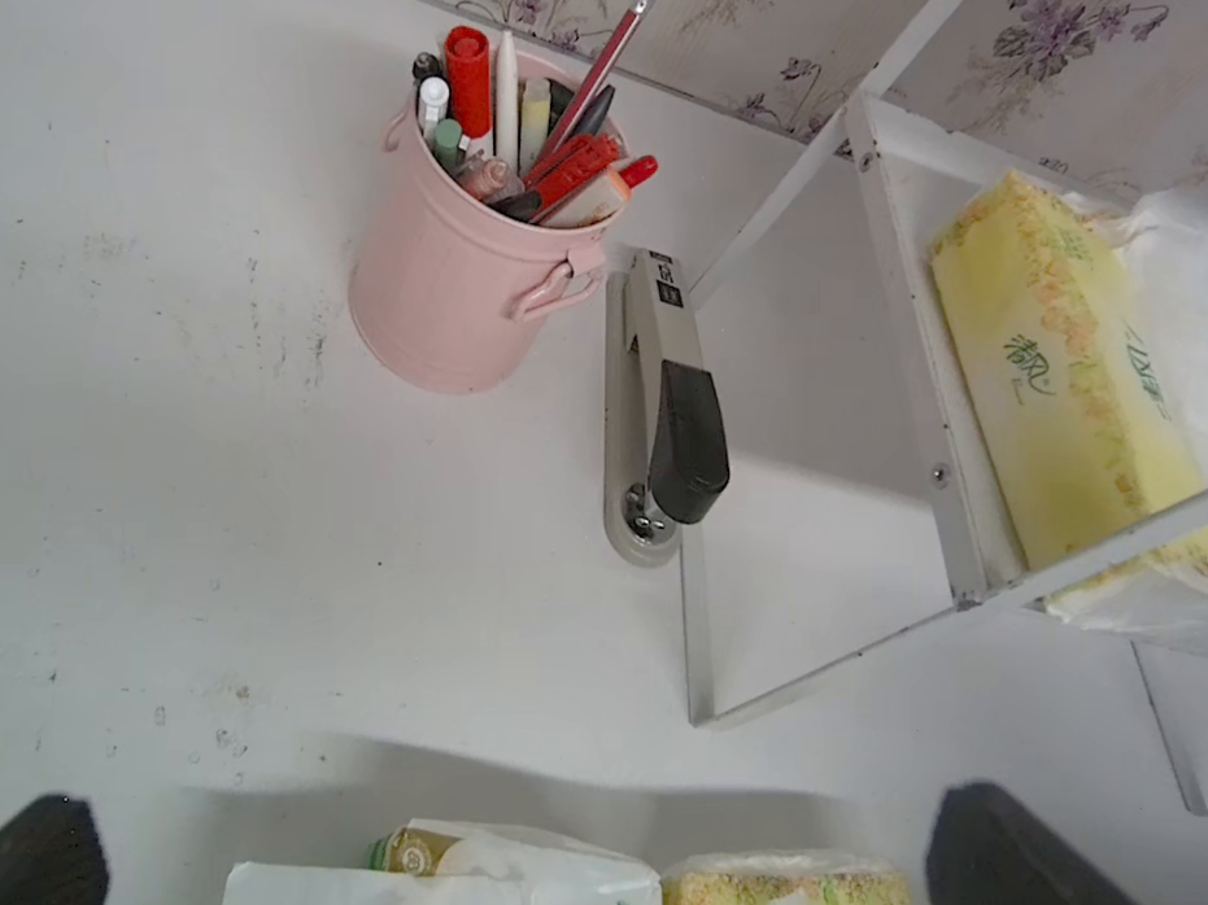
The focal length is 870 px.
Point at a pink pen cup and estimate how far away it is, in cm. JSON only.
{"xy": [457, 284], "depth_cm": 34.8}
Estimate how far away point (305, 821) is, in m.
0.30
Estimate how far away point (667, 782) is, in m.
0.35
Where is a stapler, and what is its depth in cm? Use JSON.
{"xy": [664, 451], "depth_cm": 37.1}
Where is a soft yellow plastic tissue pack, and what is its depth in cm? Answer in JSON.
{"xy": [1063, 375], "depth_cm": 24.3}
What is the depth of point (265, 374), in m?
0.38
